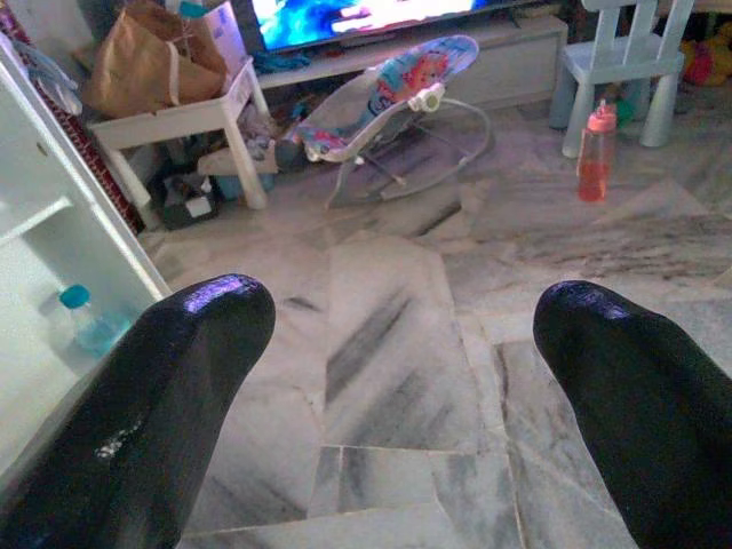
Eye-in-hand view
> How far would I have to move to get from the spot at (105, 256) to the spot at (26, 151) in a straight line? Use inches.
5.9in
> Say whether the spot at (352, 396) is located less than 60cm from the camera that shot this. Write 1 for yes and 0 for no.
0
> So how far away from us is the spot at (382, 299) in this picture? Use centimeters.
124.3cm
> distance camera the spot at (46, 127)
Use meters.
0.478m
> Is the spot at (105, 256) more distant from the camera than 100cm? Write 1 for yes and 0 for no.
0
